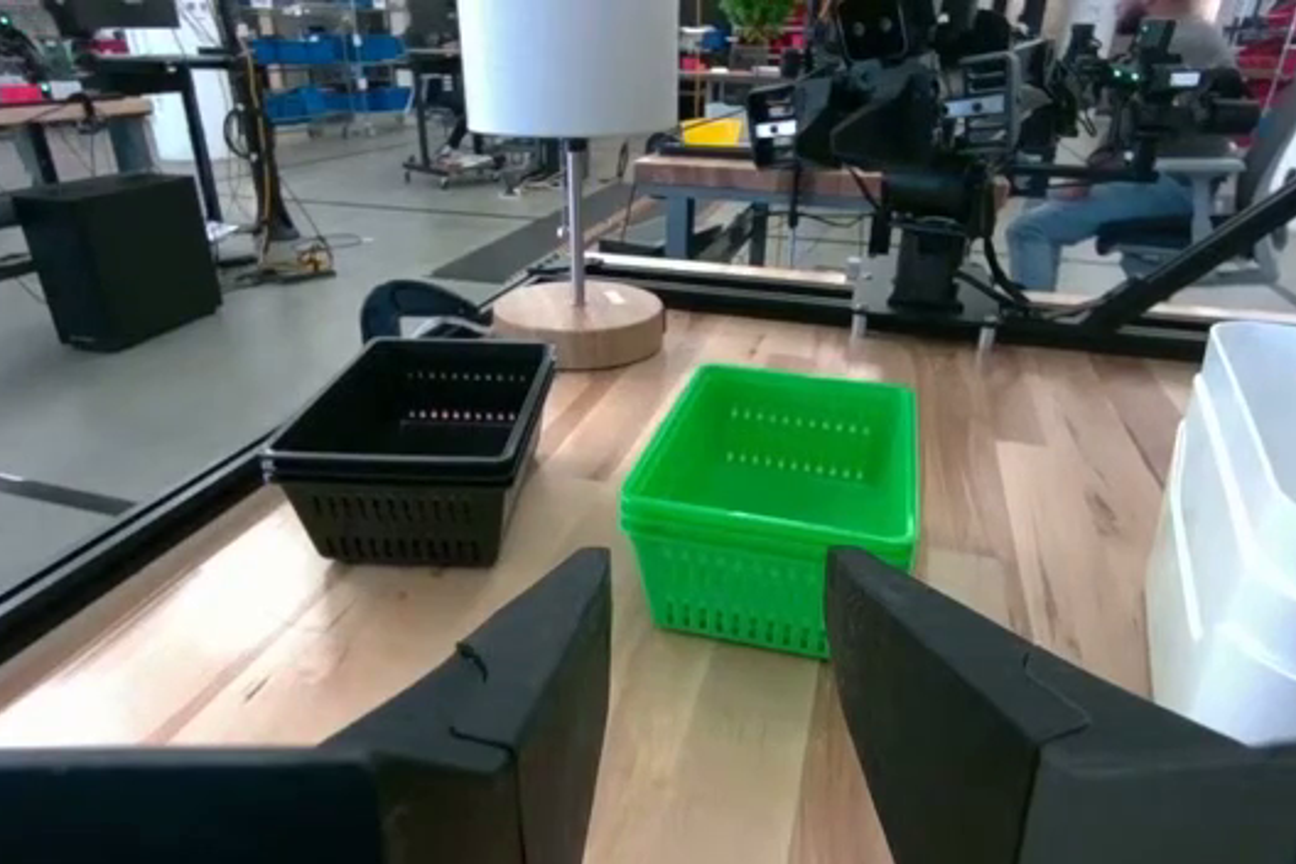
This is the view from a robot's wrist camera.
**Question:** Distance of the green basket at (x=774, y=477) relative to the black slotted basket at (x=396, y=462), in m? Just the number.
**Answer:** 0.20

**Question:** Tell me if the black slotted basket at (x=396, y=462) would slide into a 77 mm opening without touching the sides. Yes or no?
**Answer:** No

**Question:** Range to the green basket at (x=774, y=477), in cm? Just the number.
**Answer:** 44

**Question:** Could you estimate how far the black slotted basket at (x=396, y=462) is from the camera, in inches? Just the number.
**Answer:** 14

